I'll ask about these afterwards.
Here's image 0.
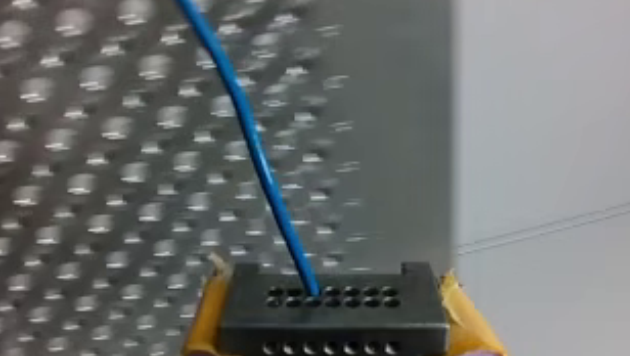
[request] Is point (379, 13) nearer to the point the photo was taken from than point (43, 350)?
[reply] Yes
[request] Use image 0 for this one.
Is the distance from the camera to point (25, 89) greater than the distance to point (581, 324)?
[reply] No
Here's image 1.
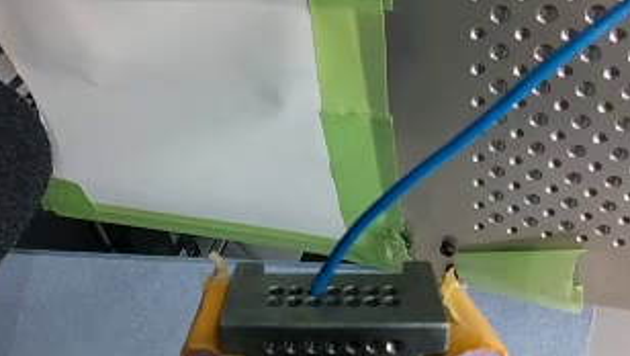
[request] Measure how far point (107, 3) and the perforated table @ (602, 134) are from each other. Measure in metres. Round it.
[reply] 0.29
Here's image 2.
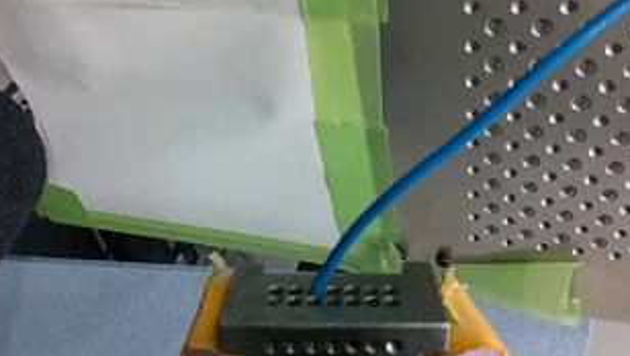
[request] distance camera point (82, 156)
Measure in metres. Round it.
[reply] 0.48
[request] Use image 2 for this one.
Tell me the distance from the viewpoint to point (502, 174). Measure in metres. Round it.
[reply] 0.34
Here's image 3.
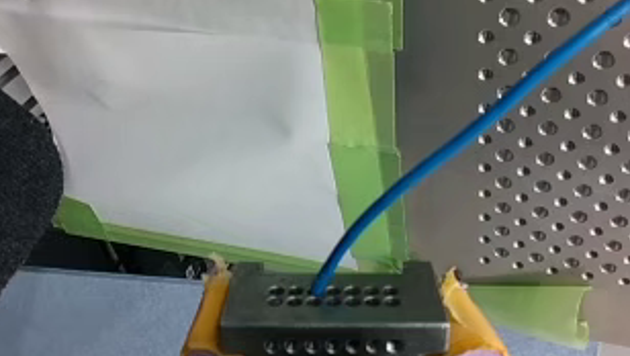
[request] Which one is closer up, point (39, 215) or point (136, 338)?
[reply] point (39, 215)
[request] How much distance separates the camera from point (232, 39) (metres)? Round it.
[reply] 0.34
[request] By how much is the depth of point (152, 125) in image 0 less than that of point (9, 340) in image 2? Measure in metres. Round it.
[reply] 0.37
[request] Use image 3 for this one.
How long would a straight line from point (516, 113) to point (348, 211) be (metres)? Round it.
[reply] 0.14
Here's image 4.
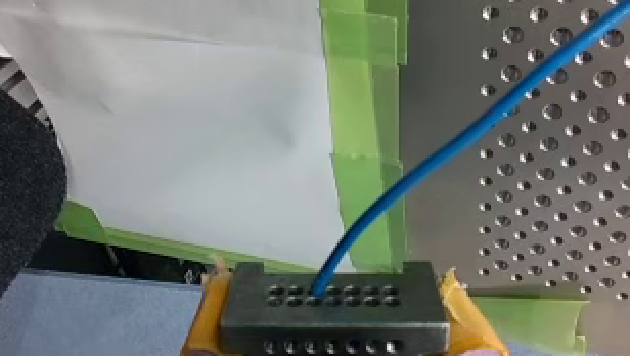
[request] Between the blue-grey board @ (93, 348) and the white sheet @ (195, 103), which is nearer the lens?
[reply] white sheet
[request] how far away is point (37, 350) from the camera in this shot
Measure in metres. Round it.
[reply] 0.60
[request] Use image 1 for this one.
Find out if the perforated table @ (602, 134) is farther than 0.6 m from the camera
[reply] No
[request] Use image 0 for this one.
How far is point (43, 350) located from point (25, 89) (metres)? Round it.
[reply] 0.13
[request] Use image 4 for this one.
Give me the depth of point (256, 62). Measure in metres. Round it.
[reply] 0.35
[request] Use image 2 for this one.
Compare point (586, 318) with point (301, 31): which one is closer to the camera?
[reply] point (301, 31)
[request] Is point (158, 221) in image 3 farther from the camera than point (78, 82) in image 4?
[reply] Yes
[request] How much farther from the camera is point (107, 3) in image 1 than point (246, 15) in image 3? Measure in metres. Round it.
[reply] 0.05
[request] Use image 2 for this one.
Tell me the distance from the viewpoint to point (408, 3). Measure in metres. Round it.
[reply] 0.29
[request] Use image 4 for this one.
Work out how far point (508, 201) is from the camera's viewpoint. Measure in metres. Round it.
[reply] 0.35
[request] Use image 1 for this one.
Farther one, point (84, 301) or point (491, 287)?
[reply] point (84, 301)
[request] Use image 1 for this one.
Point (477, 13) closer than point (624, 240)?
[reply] Yes
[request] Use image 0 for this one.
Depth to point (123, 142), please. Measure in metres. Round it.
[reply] 0.23
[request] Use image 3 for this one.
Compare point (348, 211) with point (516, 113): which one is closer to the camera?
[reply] point (516, 113)
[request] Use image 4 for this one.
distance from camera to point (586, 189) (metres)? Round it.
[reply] 0.32
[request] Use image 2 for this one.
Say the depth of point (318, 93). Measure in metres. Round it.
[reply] 0.35
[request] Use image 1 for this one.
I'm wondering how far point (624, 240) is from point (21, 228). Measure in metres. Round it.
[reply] 0.42
